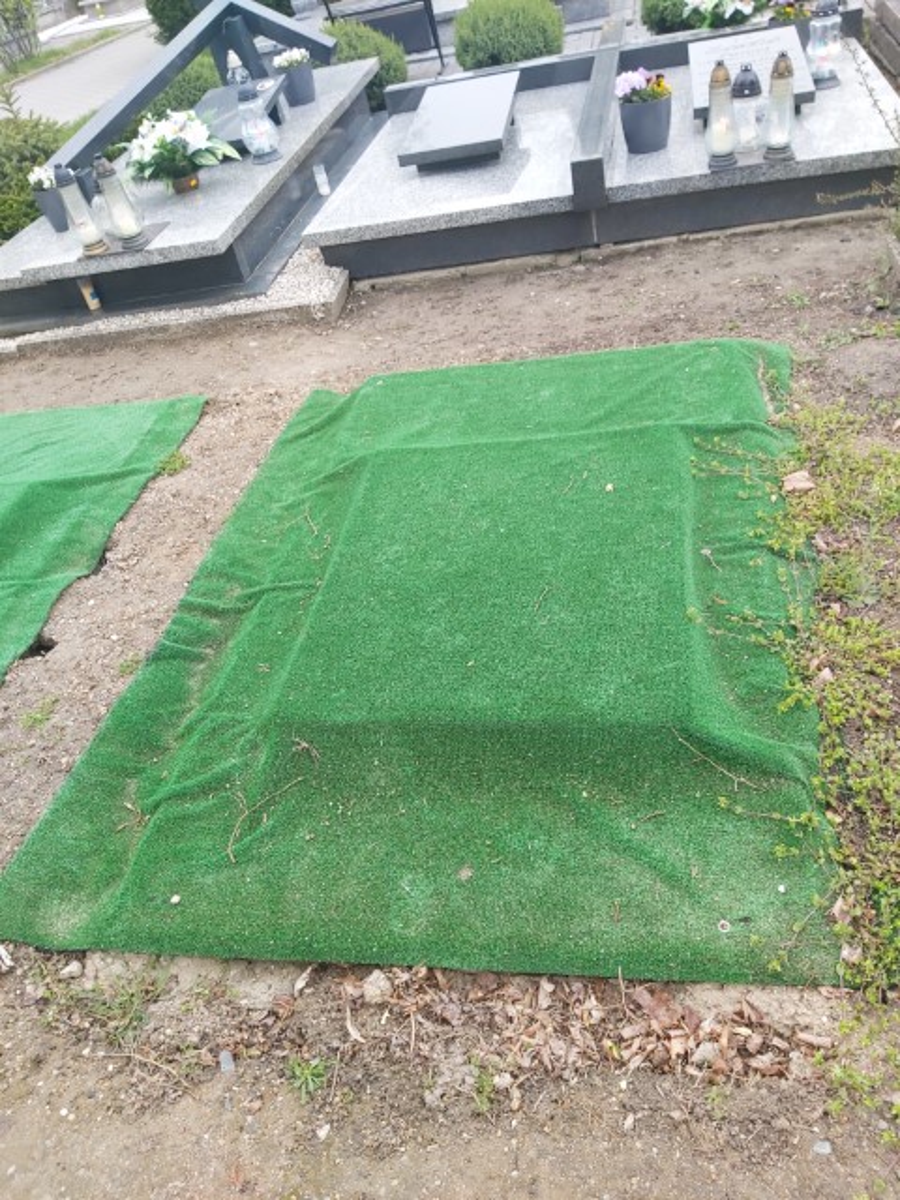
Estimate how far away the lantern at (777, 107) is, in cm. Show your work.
Edge pixels: (782, 51), (778, 161)
Actual size ≈ 38.8 cm
Apparent size = √((782 − 778)² + (161 − 51)²) = 110 px
Focal length ≈ 900 px
Depth = focal length × actual size ÷ apparent size = 900 × 38.8 ÷ 110 = 317.5 cm
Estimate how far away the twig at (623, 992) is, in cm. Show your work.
Edge pixels: (620, 967), (624, 1010)
Actual size ≈ 6.6 cm
Apparent size = √((624 − 620)² + (1010 − 967)²) = 43 px
Depth = focal length × actual size ÷ apparent size = 900 × 6.6 ÷ 43 = 138.1 cm
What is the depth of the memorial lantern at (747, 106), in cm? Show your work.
Edge pixels: (747, 62), (747, 151)
Actual size ≈ 33.7 cm
Apparent size = 151 − 62 = 89 px
Depth = focal length × actual size ÷ apparent size = 900 × 33.7 ÷ 89 = 340.8 cm
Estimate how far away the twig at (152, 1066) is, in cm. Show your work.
Edge pixels: (109, 1052), (192, 1092)
Actual size ≈ 14.9 cm
Apparent size = √((192 − 109)² + (1092 − 1052)²) = 92 px
Depth = focal length × actual size ÷ apparent size = 900 × 14.9 ÷ 92 = 145.8 cm
